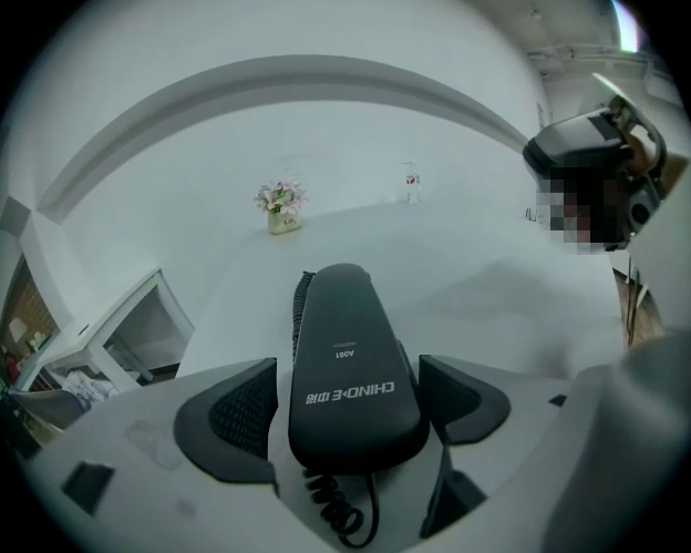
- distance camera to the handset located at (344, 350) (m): 0.094
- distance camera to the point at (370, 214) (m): 0.641
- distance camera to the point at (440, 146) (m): 0.836
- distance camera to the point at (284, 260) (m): 0.337
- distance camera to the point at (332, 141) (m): 0.667
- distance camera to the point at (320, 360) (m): 0.090
